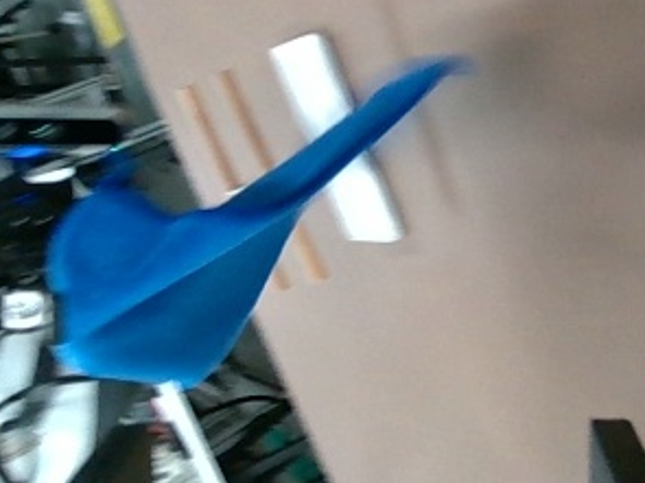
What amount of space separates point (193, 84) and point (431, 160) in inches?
20.50

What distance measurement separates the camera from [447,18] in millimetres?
663

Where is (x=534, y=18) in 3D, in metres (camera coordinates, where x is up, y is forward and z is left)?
(0.159, 0.580, -0.151)

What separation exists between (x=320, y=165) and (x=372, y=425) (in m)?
0.73

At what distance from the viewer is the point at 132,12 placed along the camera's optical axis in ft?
4.17

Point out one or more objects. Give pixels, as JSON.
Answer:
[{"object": "towel", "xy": [193, 243]}]

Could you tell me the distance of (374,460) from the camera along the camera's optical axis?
1.19m

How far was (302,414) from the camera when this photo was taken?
1364mm

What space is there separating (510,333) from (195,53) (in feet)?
1.95

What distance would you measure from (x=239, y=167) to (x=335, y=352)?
281 millimetres

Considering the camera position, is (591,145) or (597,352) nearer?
(591,145)

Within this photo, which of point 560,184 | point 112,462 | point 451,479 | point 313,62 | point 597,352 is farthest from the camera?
point 451,479

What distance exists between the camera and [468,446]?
3.093 feet

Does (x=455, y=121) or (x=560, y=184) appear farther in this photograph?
(x=455, y=121)

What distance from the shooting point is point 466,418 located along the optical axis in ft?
3.02

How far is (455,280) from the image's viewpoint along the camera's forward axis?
2.694 feet

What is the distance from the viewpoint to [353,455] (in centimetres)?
125.0

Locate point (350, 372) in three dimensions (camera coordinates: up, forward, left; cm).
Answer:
(-16.8, 113.4, -4.0)
